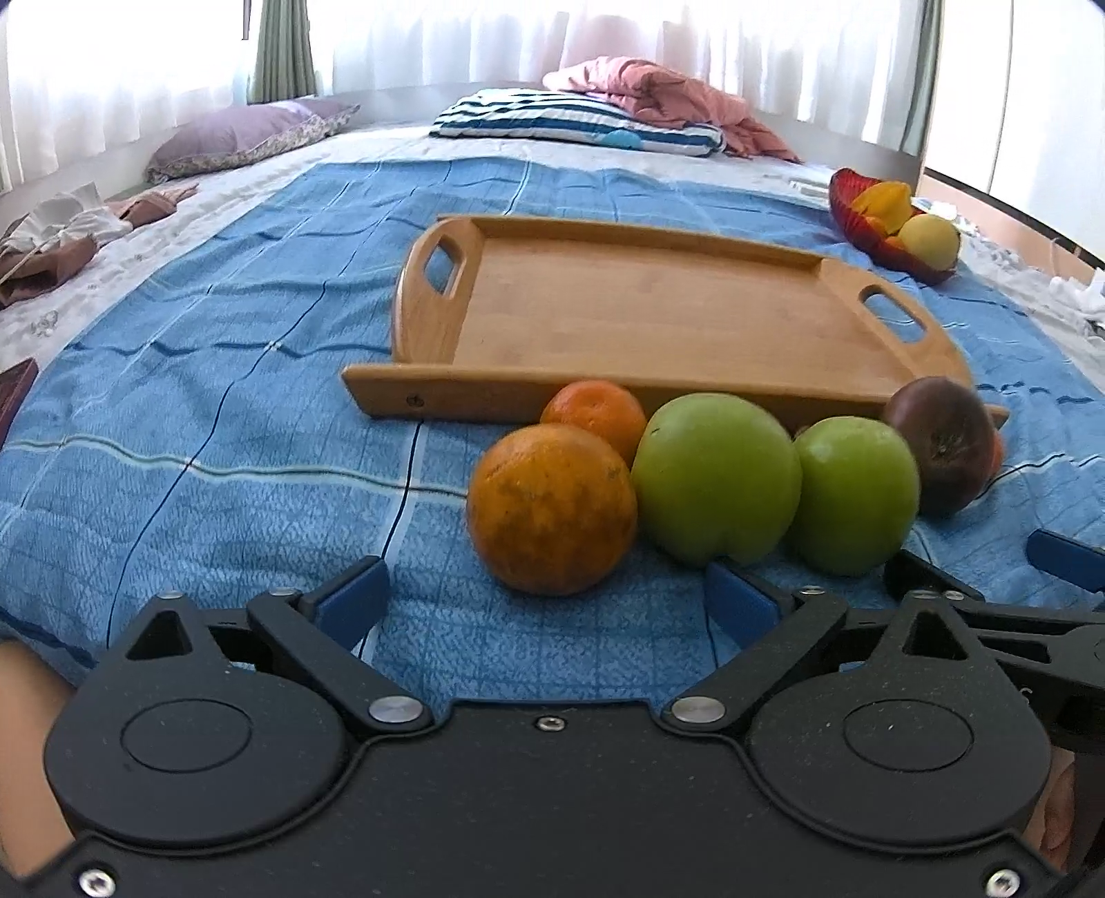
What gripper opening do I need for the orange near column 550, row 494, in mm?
about 51 millimeters
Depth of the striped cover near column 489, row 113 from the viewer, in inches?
about 41.9 inches
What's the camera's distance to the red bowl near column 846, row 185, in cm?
about 57.4 centimeters
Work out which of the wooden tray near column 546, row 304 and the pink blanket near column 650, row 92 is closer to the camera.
the wooden tray
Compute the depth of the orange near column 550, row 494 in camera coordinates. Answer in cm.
about 14.3 centimeters
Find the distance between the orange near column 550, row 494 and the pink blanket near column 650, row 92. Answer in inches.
about 48.6 inches
